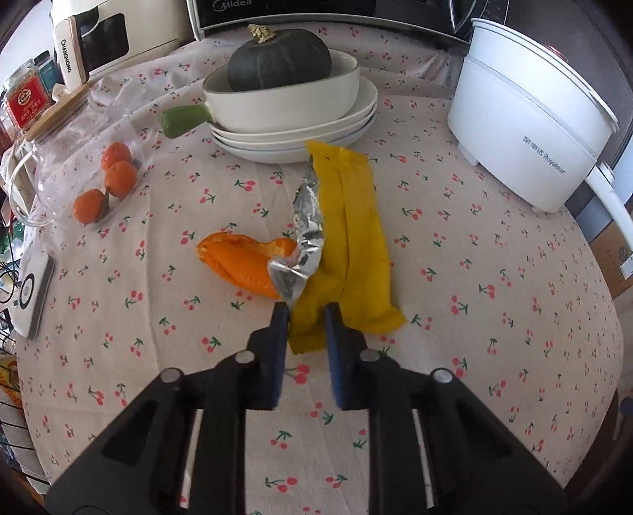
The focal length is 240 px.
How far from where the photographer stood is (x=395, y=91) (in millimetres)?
298

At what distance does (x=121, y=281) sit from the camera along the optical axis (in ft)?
0.490

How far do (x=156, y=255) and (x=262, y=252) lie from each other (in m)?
0.090

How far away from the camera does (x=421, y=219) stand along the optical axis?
17.5 centimetres

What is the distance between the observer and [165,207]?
7.29 inches

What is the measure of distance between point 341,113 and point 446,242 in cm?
13.1

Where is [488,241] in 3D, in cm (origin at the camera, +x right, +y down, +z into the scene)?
(15.8, -0.7, 16.8)

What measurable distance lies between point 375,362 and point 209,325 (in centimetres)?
10.6

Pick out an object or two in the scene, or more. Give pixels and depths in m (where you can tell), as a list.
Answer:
- cherry-print worktop (495, 317): 0.131 m
- white electric pot (526, 134)
- yellow wrapper (352, 241): 0.121 m
- stacked white plates (295, 134): 0.166 m
- orange peel (241, 263): 0.137 m
- crumpled foil strip (307, 233): 0.113 m

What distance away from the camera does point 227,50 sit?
0.680ft

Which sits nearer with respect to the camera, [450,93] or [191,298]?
[191,298]

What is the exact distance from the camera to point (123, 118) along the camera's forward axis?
206 millimetres

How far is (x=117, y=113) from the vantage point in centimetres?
19.9

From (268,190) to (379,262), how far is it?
0.363 ft

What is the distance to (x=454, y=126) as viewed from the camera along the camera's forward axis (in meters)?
0.233

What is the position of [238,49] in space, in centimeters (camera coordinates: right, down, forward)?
(-6.3, -18.6, 16.3)

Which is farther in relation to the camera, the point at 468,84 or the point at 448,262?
the point at 468,84

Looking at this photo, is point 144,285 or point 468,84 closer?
point 144,285
